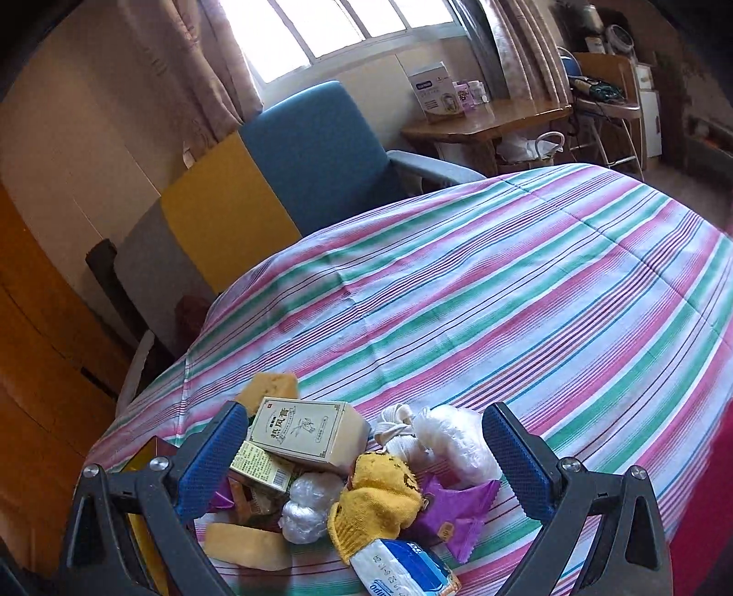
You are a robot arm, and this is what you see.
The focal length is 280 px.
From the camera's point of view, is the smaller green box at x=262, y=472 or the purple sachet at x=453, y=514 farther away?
The smaller green box.
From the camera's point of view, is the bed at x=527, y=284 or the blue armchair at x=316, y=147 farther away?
The blue armchair.
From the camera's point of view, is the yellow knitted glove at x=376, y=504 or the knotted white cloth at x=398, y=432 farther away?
The knotted white cloth.
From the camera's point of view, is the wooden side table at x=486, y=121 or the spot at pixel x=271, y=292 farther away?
The wooden side table at x=486, y=121.
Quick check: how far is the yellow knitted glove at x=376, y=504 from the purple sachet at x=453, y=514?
5 centimeters.
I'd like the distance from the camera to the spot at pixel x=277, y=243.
86 centimeters.
